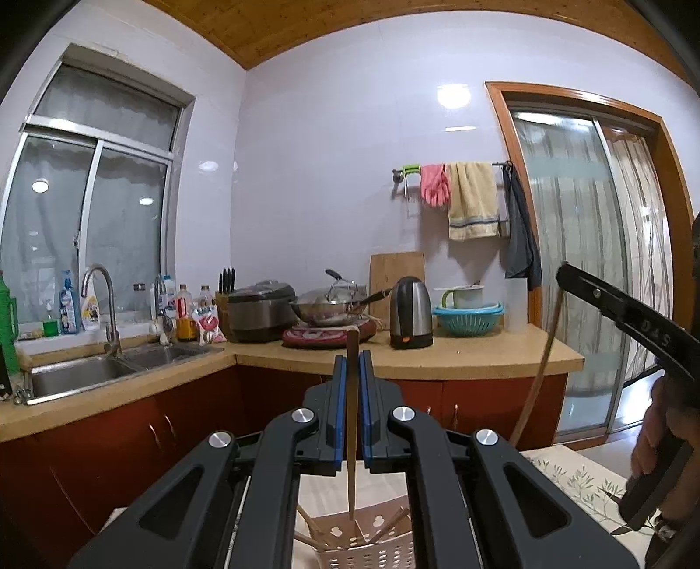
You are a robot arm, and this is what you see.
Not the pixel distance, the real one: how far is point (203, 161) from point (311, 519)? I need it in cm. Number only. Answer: 181.3
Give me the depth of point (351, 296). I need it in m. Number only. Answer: 0.987
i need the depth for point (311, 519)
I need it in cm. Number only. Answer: 22.9
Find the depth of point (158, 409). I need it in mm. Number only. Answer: 564
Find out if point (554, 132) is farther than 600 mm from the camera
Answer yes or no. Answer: Yes.
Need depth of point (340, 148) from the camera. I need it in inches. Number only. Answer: 52.1
